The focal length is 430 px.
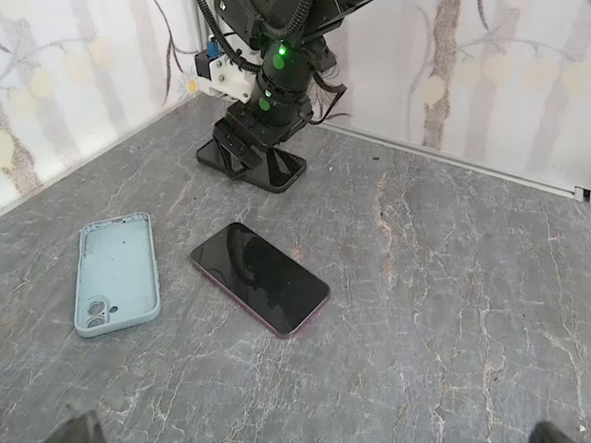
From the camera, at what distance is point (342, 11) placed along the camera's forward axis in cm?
35.0

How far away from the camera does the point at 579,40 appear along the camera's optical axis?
1.706 feet

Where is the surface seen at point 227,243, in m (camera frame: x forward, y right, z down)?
(0.478, -0.073, 0.020)

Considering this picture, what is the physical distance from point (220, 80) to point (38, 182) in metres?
0.300

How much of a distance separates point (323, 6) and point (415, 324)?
0.281 metres

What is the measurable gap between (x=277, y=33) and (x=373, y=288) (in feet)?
0.821

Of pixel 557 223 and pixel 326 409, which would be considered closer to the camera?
pixel 326 409

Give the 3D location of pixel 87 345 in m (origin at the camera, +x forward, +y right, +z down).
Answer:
(0.402, -0.186, 0.102)

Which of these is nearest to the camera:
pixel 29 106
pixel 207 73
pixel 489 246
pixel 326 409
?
pixel 326 409

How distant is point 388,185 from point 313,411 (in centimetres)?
30.1

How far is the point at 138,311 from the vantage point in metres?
0.423

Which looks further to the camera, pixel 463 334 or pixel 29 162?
pixel 29 162

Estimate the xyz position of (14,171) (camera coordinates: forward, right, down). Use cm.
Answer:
(57.8, -36.9, -6.4)

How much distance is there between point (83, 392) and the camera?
0.368 metres

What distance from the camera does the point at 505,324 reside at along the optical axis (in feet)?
1.322

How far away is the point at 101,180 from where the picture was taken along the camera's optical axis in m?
0.585

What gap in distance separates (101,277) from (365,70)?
1.588 ft

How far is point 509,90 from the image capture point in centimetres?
59.5

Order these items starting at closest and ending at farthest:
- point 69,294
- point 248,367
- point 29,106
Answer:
point 248,367 < point 69,294 < point 29,106

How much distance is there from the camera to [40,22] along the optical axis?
0.552 metres

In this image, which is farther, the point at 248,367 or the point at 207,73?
the point at 207,73

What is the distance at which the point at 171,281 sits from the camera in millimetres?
453

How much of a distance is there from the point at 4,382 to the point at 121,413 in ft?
0.358
